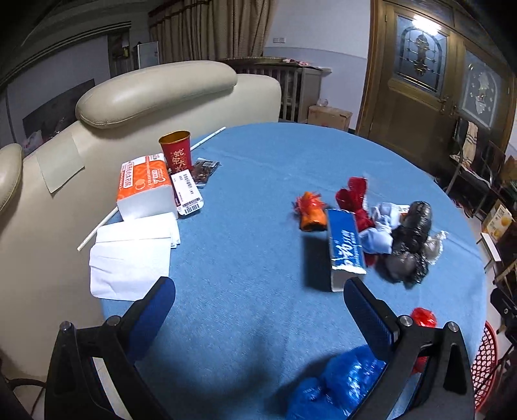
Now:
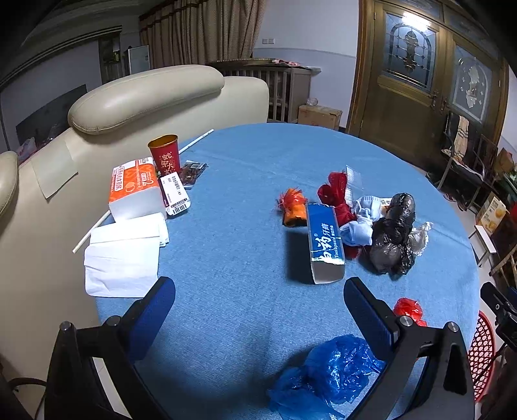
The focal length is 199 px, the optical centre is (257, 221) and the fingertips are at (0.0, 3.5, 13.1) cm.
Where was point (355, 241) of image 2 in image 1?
[374, 249]
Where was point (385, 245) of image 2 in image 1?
[402, 253]
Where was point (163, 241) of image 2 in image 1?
[174, 242]
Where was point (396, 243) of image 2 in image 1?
[413, 251]
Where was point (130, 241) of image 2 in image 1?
[139, 241]
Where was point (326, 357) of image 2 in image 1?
[345, 368]
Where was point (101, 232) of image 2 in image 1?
[108, 231]
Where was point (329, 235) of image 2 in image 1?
[350, 242]
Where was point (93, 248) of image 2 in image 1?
[99, 248]
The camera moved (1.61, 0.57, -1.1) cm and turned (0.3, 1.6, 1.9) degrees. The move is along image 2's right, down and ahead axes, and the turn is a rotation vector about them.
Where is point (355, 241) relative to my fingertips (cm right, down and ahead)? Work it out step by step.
In image 1: (374, 249)
Lens distortion: too large to triangulate
Depth ≈ 22.6 cm
Right of the camera ≈ 12.2 cm
Down from the camera ≈ 2.4 cm
Offset = (right, down, depth) - fingertips = (12.2, 2.4, 22.6) - (0.0, 3.5, 13.1) = (12.2, -1.1, 9.5) cm
Would closing now pinch that exact spot? no
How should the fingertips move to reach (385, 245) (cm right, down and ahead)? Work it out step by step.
In image 1: (402, 253)
Lens distortion: too large to triangulate
Depth ≈ 22.5 cm
Right of the camera ≈ 17.0 cm
Down from the camera ≈ 3.1 cm
Offset = (right, down, depth) - fingertips = (17.0, 3.1, 22.5) - (0.0, 3.5, 13.1) = (17.0, -0.4, 9.4) cm
Would closing now pinch that exact spot? no
